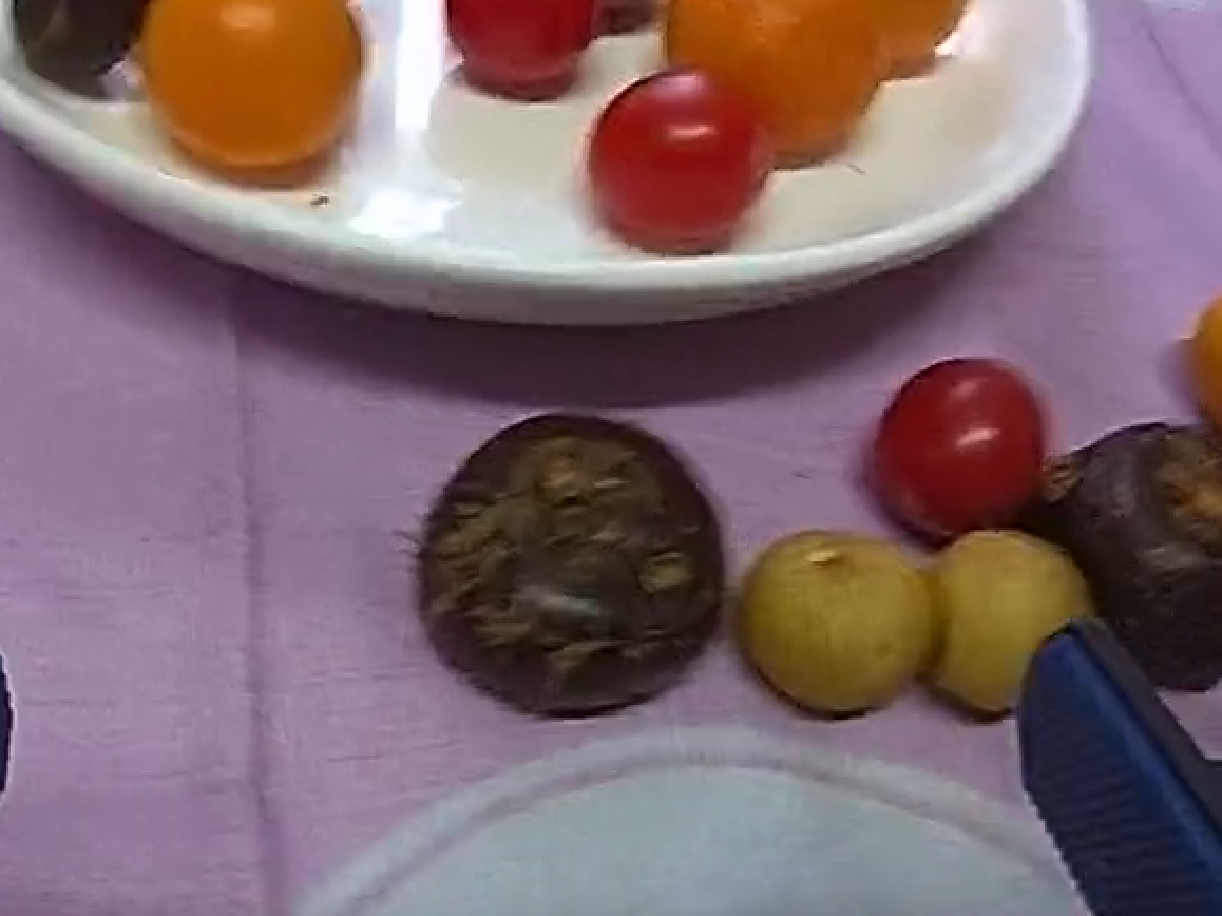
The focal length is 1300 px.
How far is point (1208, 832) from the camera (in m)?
0.079
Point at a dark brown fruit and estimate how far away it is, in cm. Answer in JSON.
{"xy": [570, 577], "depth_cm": 16.7}
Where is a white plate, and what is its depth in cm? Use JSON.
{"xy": [452, 205], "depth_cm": 23.2}
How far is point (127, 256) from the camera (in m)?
0.221
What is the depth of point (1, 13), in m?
0.239
